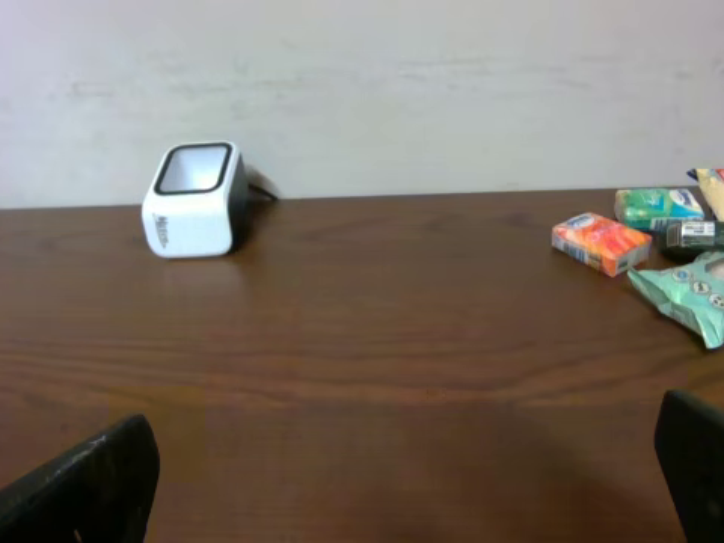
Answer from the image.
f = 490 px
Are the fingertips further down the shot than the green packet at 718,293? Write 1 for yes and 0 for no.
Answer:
1.
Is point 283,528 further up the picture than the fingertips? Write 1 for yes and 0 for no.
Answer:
0.
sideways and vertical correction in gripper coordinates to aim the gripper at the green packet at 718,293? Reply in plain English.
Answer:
To center the green packet at 718,293 on the tool axis, the gripper moves 23.4 cm right and 9.1 cm down.
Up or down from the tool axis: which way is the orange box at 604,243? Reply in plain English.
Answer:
To aim directly at the orange box at 604,243, the end effector must shift, in its own frame, down.
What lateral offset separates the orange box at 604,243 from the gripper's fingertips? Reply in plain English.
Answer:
The left/right gap between the gripper fingers and the orange box at 604,243 measures 18.1 cm right.
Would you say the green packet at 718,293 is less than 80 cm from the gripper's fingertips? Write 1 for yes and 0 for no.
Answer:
1
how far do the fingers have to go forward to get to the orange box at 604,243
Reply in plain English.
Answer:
Measured along the approach axis, the fingertips are short of the orange box at 604,243 by 32.7 cm.
